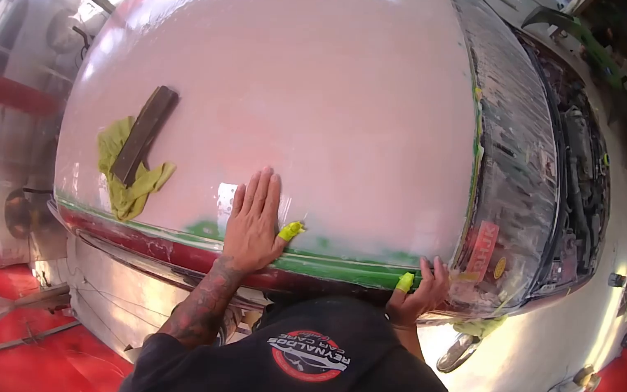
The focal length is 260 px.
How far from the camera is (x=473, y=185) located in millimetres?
439

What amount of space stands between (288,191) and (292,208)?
0.029 metres

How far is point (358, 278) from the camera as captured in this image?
16.94 inches

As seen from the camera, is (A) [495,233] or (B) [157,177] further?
(A) [495,233]

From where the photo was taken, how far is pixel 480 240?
18.66 inches

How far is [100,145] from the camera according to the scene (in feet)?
1.571

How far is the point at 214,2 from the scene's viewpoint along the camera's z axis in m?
0.473

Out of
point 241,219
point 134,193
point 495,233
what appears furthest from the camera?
point 495,233

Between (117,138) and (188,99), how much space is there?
222 mm

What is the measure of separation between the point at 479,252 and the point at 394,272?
23.0cm

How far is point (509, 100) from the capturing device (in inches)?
20.47

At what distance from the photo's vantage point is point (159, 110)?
446 mm

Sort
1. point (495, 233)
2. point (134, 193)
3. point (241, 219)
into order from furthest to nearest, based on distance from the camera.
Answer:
1. point (495, 233)
2. point (134, 193)
3. point (241, 219)

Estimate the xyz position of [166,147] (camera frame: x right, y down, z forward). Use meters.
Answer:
(-0.305, -0.099, 0.459)

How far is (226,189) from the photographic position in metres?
0.436

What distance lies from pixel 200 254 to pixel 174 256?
0.072m

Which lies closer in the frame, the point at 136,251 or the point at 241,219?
the point at 241,219

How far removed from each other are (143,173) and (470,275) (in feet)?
2.477

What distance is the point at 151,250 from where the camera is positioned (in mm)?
478

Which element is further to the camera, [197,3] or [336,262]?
[197,3]

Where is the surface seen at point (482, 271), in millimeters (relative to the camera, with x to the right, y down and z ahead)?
(415, 188, 502)

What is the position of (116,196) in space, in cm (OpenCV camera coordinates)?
(-44.7, 0.6, 45.1)

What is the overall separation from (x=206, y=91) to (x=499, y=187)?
68.5 cm
